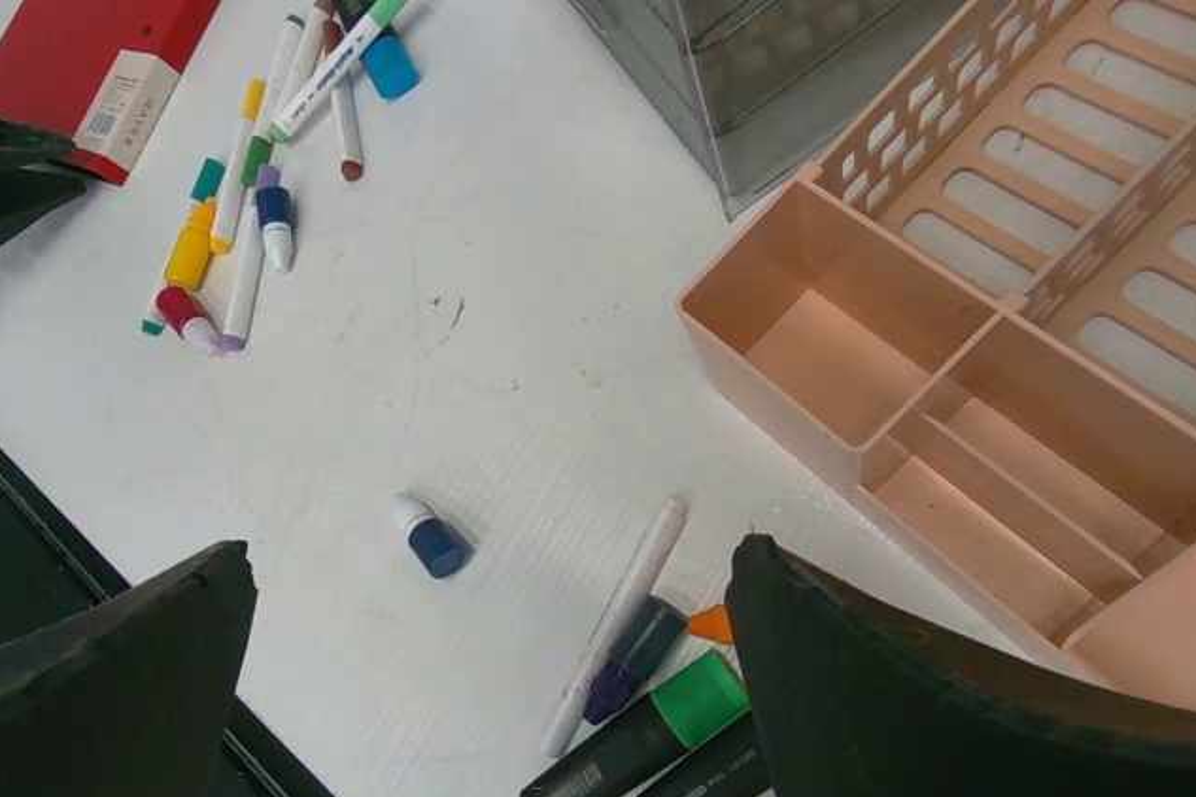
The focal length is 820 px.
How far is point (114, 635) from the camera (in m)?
0.10
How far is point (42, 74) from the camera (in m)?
0.61
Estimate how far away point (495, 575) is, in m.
0.39
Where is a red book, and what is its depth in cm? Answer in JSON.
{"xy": [80, 74], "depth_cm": 59.4}
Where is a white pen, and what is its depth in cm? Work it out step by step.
Position in the image: (664, 527)
Edge pixels: (545, 754), (679, 500)
Size in pixels = √((679 − 545)² + (754 − 500)²) = 287 px
Real size ≈ 12.5 cm
Depth = focal length × real size ÷ size in pixels = 820 × 12.5 ÷ 287 = 35.7 cm
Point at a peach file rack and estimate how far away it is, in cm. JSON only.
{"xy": [987, 316], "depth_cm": 25.6}
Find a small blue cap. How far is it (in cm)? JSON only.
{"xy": [386, 61], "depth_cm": 47.9}
